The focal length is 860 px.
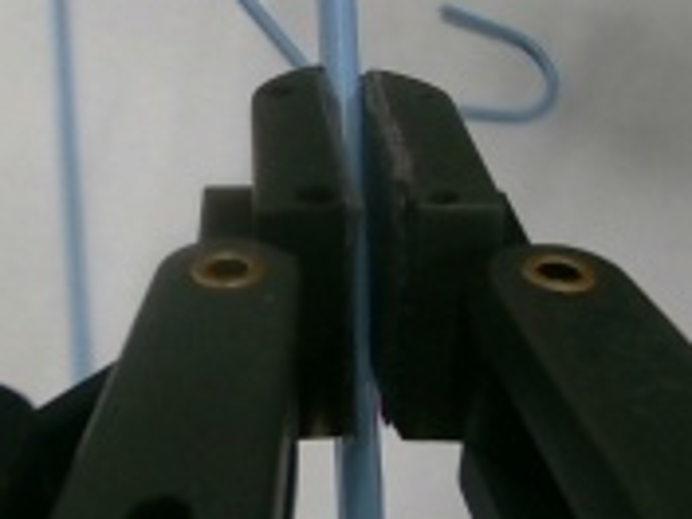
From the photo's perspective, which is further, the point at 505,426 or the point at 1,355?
the point at 1,355

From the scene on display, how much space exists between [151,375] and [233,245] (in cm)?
2.2

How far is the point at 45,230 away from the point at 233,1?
0.130 meters

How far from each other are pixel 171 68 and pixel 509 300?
0.269 meters

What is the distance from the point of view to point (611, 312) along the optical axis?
0.076 metres

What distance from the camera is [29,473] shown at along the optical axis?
6.2 cm

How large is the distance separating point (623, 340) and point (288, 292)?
29mm

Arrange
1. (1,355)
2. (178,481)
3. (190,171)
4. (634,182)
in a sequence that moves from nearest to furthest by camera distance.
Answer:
1. (178,481)
2. (1,355)
3. (190,171)
4. (634,182)

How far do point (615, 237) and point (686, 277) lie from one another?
2.9cm

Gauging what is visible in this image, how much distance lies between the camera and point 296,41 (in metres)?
0.342

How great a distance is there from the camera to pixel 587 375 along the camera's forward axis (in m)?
0.069

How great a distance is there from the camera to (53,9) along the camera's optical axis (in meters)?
0.324

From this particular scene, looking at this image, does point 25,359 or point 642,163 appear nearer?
point 25,359

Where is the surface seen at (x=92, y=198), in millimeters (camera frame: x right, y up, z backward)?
(-87, 21, -287)

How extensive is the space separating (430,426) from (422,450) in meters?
0.180

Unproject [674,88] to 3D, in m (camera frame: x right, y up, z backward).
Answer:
(0.140, 0.074, -0.371)

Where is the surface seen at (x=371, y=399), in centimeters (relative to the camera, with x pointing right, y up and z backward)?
(0.3, -1.6, -10.0)

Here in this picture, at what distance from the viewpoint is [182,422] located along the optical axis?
6.2 centimetres

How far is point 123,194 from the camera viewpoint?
291 mm

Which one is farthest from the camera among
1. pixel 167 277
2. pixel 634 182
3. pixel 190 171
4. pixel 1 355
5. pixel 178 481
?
pixel 634 182

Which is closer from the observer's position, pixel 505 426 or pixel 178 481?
pixel 178 481

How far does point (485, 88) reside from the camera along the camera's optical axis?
0.349 metres

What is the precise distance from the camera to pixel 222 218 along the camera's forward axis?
0.315 ft
